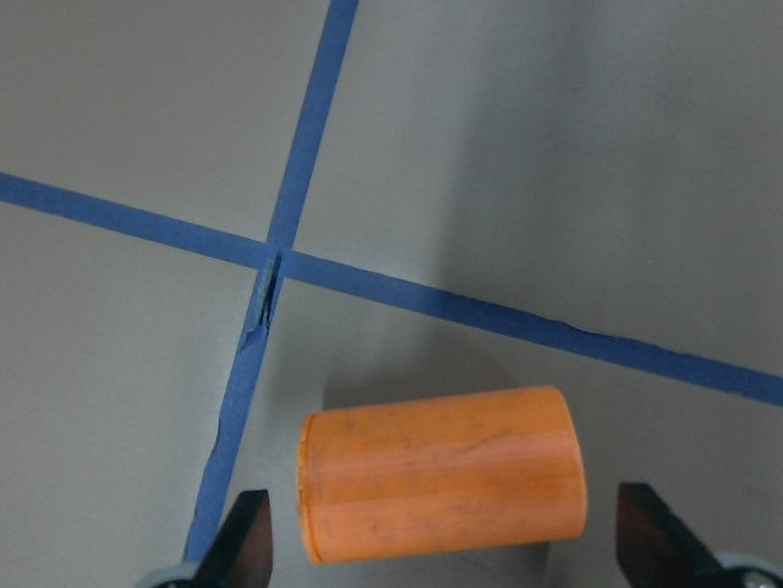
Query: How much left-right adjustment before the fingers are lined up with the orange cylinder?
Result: Something like 1 cm right.
